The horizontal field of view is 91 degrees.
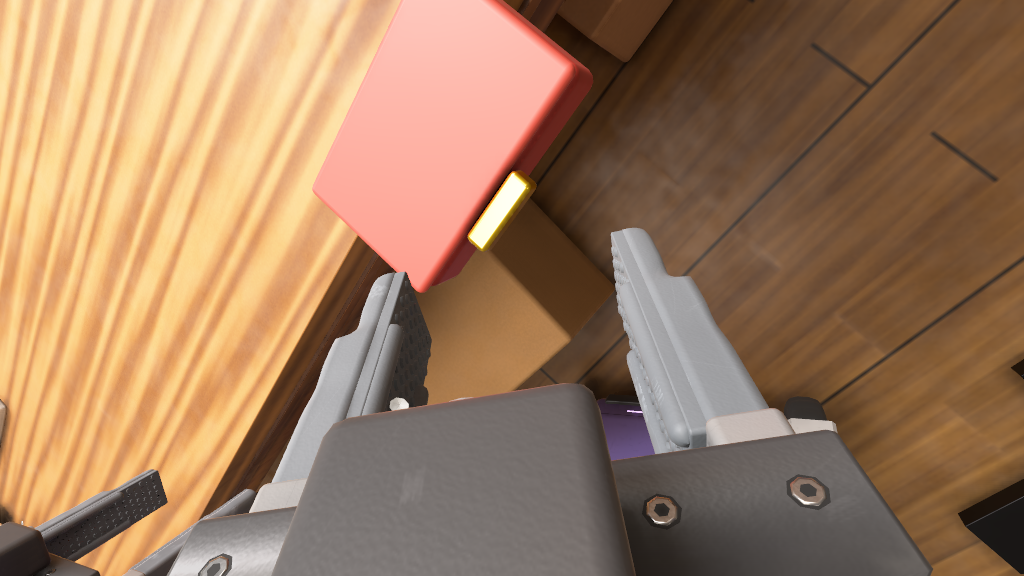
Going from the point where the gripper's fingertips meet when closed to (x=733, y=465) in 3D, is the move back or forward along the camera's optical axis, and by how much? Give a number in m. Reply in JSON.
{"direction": "back", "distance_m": 0.091}

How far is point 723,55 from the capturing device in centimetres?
98.4

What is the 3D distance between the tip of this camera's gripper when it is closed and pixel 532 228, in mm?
941

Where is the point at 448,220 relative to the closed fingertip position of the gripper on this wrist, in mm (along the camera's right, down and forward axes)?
(-47, -49, 209)

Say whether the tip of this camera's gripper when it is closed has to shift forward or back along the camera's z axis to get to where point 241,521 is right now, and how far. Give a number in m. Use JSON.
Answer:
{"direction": "back", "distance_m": 0.082}

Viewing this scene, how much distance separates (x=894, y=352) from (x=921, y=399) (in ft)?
0.35

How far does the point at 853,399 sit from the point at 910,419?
10.3cm

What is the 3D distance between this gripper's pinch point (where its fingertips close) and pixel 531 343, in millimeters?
751

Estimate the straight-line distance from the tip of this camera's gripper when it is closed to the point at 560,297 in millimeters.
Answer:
798

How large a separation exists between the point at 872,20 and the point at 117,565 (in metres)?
1.61

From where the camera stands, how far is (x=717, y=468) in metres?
0.07

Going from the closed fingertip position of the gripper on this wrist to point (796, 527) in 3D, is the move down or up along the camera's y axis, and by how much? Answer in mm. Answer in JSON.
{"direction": "down", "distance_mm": 27}

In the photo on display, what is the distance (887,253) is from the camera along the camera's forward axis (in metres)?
0.96

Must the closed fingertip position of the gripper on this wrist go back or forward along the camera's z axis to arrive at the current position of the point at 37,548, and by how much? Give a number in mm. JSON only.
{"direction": "forward", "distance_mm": 105}

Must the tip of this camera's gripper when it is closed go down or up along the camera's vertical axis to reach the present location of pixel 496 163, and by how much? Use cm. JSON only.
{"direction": "up", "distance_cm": 8.4}

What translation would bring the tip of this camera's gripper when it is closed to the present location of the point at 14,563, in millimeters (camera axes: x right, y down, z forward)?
(-251, 138, 96)

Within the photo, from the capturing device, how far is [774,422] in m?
0.08

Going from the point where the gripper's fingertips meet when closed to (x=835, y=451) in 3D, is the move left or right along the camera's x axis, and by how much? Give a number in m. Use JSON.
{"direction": "right", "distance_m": 0.041}

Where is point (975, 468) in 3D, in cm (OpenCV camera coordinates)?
(90.3, 35.2, 99.0)

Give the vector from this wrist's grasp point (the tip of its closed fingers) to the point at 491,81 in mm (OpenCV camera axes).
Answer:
(-14, -134, 170)
